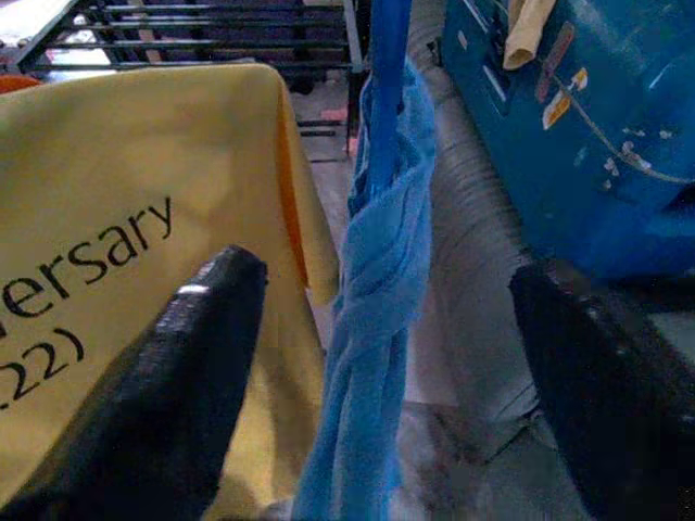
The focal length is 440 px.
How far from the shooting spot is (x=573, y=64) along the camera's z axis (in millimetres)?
407

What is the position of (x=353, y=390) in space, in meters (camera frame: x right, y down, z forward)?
(0.002, 0.038, 0.122)

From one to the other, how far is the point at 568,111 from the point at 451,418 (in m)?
0.556

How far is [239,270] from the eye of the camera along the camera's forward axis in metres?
0.086

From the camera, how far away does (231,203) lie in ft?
0.798

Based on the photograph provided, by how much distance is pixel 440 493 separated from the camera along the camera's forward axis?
0.700m

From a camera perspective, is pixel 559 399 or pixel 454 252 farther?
pixel 454 252

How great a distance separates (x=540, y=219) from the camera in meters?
0.482

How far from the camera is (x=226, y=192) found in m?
0.238

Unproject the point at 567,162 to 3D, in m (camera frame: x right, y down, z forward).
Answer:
(0.215, -0.089, 0.429)

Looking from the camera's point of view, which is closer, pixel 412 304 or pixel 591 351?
pixel 591 351

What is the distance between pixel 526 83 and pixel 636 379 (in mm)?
492

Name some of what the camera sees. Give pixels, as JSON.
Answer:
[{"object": "blue hanger", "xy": [388, 97]}]

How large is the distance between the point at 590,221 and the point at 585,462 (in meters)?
0.390

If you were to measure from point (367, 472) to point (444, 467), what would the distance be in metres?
0.689

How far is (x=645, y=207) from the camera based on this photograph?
0.357m

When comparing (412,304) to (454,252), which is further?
(454,252)

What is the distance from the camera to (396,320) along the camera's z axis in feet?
0.396
